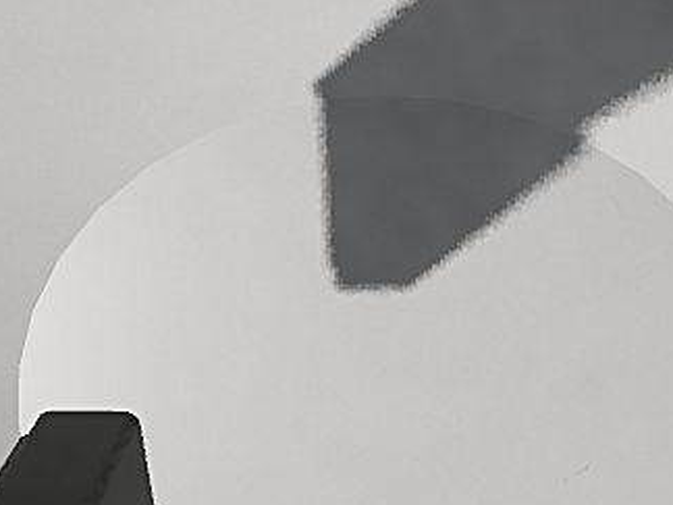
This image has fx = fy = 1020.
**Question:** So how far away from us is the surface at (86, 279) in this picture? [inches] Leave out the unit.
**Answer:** 5.1

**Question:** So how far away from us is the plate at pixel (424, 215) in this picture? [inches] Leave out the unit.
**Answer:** 4.8

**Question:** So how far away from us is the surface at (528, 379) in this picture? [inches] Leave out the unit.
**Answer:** 5.1

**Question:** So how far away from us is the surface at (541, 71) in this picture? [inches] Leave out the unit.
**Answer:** 4.3

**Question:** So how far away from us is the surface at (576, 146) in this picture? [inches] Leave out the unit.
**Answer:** 4.6

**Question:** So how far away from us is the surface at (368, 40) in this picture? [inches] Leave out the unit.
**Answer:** 4.3

